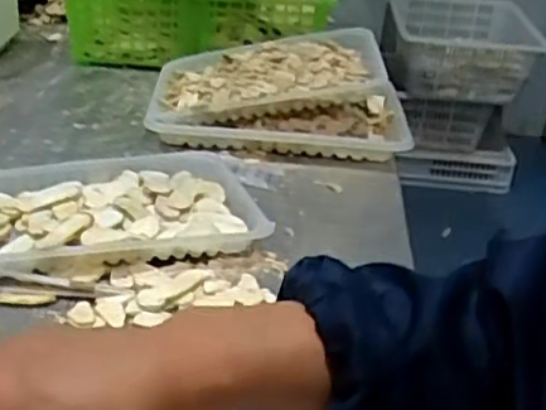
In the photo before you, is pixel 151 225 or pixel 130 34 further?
pixel 130 34

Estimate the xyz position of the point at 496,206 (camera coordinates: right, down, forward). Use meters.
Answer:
(0.685, 0.002, 2.542)

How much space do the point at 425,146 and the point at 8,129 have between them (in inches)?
75.88

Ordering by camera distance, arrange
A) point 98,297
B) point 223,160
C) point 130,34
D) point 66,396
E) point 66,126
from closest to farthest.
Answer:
point 66,396 < point 98,297 < point 223,160 < point 66,126 < point 130,34

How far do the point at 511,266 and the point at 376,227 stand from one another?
1.029ft

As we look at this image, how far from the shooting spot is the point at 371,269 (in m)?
0.415

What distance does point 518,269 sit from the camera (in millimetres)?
379

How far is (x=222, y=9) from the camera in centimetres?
94.0

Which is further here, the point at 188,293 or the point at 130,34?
the point at 130,34

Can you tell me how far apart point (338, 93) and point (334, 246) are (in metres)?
0.172

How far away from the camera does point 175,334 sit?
0.361m

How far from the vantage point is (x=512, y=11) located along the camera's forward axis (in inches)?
106.70

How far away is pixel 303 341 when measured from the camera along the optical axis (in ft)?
1.222

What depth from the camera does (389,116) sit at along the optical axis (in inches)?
33.00

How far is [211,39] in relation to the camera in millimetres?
975

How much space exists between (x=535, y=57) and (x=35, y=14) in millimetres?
1646

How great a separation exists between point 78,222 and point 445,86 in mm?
2013

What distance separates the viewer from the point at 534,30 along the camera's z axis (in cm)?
277.7

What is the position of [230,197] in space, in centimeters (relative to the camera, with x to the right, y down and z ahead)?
(-3.7, -0.7, 66.4)

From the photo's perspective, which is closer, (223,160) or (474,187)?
(223,160)

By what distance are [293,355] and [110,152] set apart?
45.3 cm

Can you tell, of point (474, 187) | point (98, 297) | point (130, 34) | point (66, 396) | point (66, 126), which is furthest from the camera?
point (474, 187)

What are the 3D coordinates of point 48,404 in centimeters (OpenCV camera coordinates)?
(-10.1, 8.9, 34.2)
